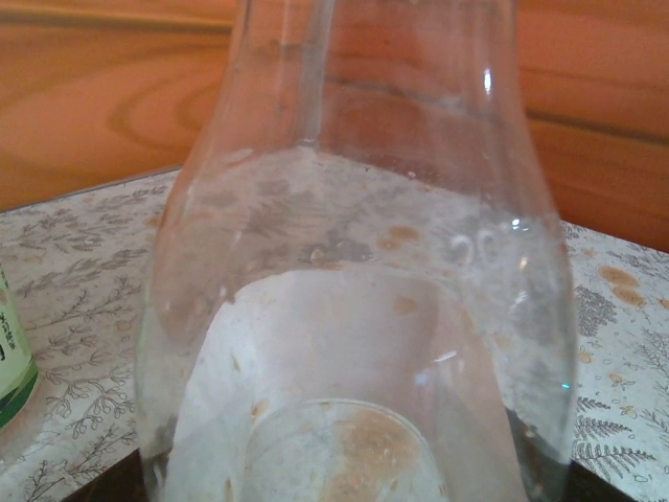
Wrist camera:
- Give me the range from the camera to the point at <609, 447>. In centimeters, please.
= 25
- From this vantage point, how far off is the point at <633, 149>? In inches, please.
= 21
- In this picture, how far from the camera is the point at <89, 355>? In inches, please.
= 11
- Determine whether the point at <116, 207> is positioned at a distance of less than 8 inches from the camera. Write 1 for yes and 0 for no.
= 0
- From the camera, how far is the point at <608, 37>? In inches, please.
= 20
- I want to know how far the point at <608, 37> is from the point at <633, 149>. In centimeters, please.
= 15
